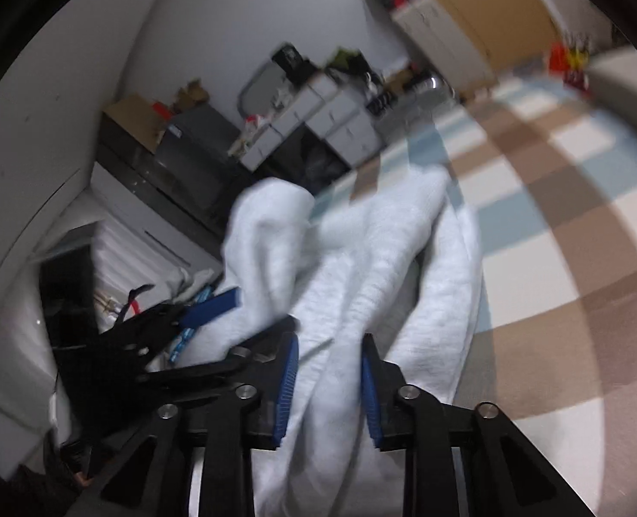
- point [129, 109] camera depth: 5.7 ft
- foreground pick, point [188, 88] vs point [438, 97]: point [438, 97]
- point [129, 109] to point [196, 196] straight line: 3.9 ft
